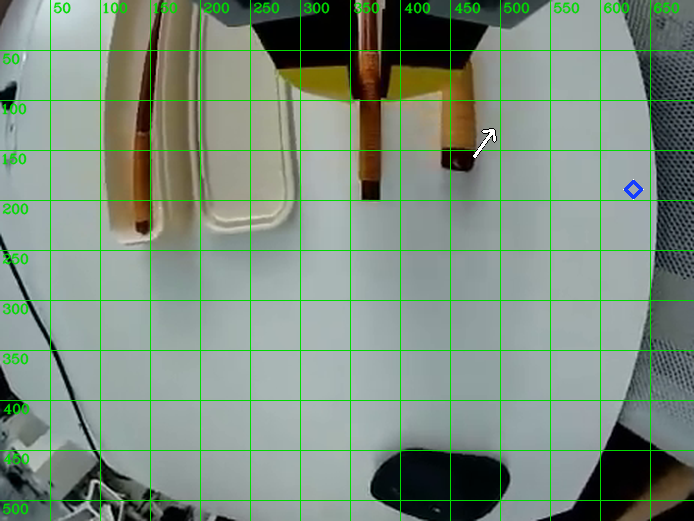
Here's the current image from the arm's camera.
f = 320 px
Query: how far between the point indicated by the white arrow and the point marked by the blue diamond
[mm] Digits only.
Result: 92
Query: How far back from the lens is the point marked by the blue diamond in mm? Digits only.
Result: 118
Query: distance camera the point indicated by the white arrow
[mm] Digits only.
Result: 127
